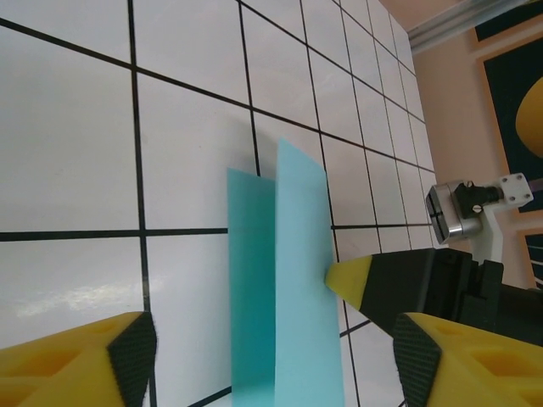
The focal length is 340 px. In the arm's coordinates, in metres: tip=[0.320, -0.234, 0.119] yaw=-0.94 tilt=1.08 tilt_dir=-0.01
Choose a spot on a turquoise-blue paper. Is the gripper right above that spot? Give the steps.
Turquoise-blue paper: at (283, 311)
Going straight down, the gripper lands at: (105, 322)
Error right in the picture ~ 0.093 m
Error up in the picture ~ 0.007 m
Picture right, in the arm's axes = (cos(yaw), sin(yaw)) = (cos(-0.94), sin(-0.94)) = (0.590, -0.808)
Picture up, in the arm's axes = (-sin(yaw), cos(yaw)) = (0.808, 0.590)
Move = error right * picture right + error up * picture up = 0.093 * (0.590, -0.808) + 0.007 * (0.808, 0.590) = (0.061, -0.071) m
Target = tip + move = (0.320, -0.234) + (0.061, -0.071) = (0.381, -0.305) m
Length of the move = sqrt(0.061**2 + (-0.071)**2) = 0.094 m
Lined up (within 0.02 m)? 0.094 >= 0.02, so no
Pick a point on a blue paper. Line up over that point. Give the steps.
Blue paper: at (308, 351)
Going straight down, the gripper lands at: (105, 322)
Error right in the picture ~ 0.122 m
Error up in the picture ~ -0.018 m
Picture right, in the arm's axes = (cos(yaw), sin(yaw)) = (cos(-0.94), sin(-0.94)) = (0.590, -0.808)
Picture up, in the arm's axes = (-sin(yaw), cos(yaw)) = (0.808, 0.590)
Move = error right * picture right + error up * picture up = 0.122 * (0.590, -0.808) + (-0.018) * (0.808, 0.590) = (0.057, -0.109) m
Target = tip + move = (0.320, -0.234) + (0.057, -0.109) = (0.377, -0.343) m
Length of the move = sqrt(0.057**2 + (-0.109)**2) = 0.123 m
Lined up before the move (within 0.02 m)? 0.123 >= 0.02, so no
